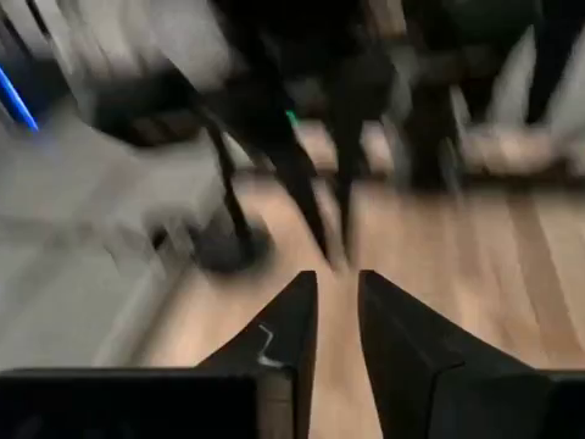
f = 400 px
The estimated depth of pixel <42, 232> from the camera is 2.333 metres.
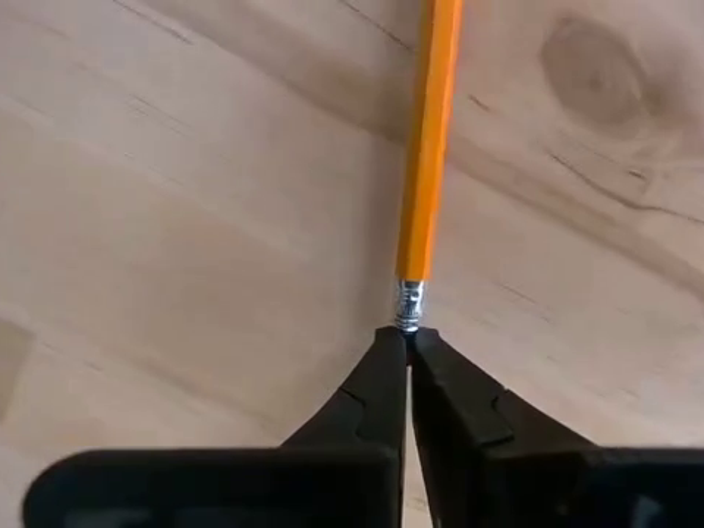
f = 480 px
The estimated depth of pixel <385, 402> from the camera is 0.069 metres.
